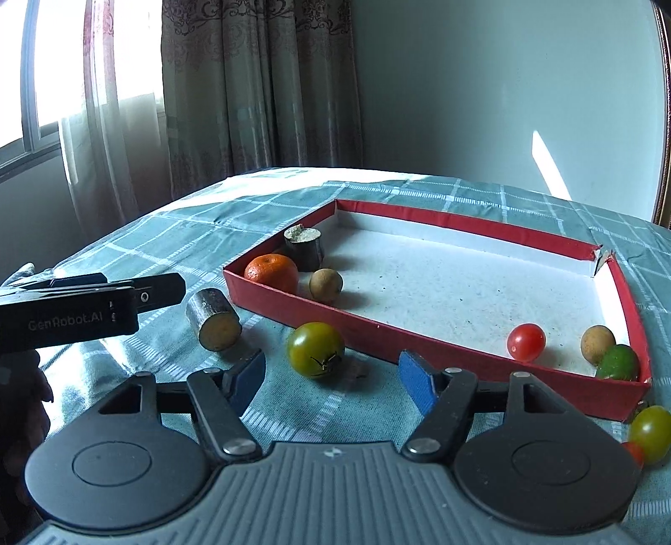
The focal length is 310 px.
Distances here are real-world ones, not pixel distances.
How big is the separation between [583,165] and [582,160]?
0.051 feet

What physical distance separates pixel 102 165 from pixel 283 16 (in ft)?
2.49

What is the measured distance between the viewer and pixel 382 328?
0.17 m

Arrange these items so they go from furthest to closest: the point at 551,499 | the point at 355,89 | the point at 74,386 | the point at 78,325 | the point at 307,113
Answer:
the point at 355,89, the point at 307,113, the point at 74,386, the point at 78,325, the point at 551,499

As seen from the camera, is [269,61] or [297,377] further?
[269,61]

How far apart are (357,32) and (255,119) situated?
686 mm

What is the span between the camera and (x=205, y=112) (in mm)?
834

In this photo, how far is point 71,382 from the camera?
0.547ft

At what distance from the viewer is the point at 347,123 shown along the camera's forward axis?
1252mm

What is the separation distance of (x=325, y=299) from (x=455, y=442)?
0.18m

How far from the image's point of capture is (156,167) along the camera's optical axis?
0.80 metres

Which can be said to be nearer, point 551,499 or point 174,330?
point 551,499

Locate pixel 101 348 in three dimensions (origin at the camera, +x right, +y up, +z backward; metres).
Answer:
(-0.192, -0.058, -0.205)

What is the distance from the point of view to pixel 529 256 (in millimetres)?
277

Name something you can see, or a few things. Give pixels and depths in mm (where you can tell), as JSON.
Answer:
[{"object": "mandarin", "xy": [271, 273], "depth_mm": 236}, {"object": "red tray", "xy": [419, 331]}, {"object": "green tomato", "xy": [315, 350], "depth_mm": 171}, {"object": "red cherry tomato", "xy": [526, 342], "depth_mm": 166}]

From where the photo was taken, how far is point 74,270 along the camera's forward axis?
341 mm

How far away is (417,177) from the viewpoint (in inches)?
23.18

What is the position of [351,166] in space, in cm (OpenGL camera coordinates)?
(8.7, 50.7, -134.7)
